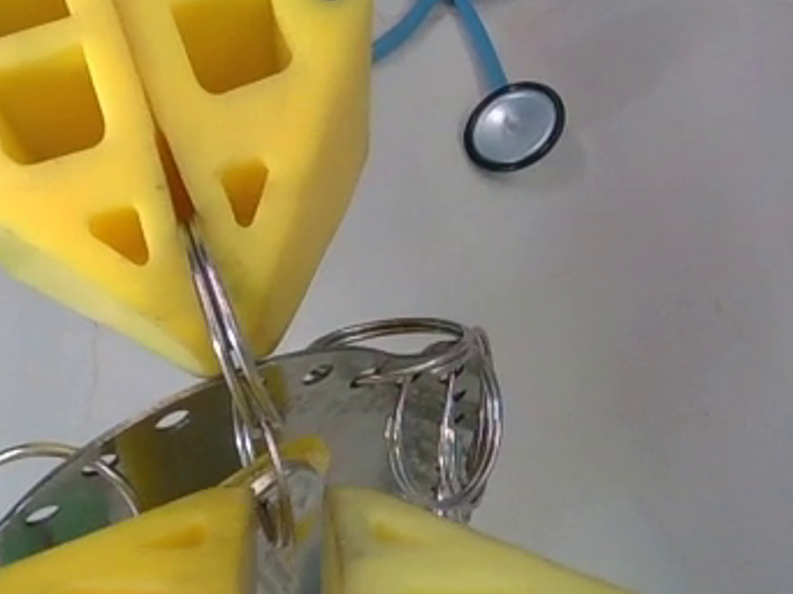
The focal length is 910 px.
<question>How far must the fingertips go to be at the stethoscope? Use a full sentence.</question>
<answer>Measured at the fingertips, my distance to the stethoscope is 33.0 centimetres.</answer>
